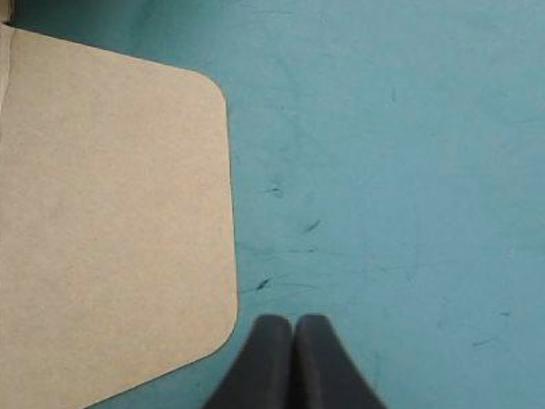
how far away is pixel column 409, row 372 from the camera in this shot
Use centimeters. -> 27.4 centimeters
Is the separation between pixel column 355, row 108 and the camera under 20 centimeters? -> no
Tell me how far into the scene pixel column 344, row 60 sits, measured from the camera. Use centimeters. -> 30.7 centimeters
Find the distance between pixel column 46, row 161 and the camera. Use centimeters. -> 28.9 centimeters
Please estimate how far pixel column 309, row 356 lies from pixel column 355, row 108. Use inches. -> 8.4 inches
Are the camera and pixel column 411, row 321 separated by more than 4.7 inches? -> yes
